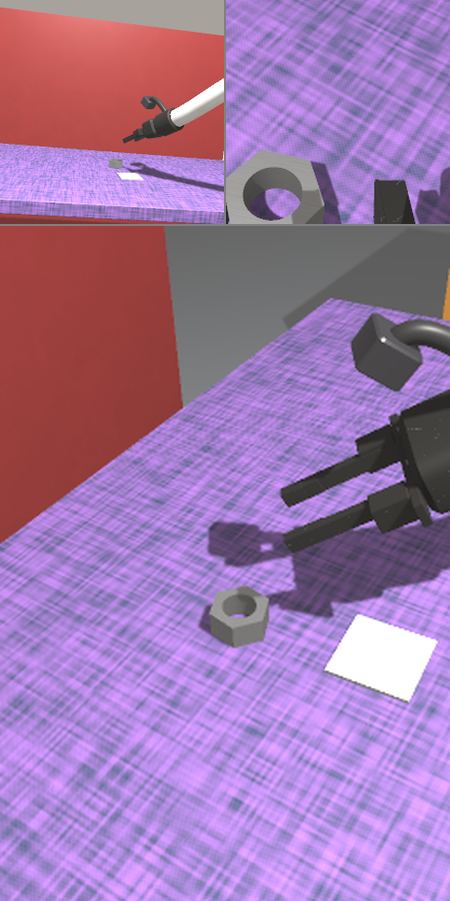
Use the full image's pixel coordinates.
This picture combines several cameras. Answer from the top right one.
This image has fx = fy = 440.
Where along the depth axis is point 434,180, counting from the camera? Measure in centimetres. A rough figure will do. roughly 21 cm
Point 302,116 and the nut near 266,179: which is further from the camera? point 302,116
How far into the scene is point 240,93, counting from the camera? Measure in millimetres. roughly 239 mm
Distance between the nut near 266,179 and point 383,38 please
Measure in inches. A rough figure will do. roughly 5 in
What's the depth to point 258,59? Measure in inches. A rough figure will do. roughly 10 in
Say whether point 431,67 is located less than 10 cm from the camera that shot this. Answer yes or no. no
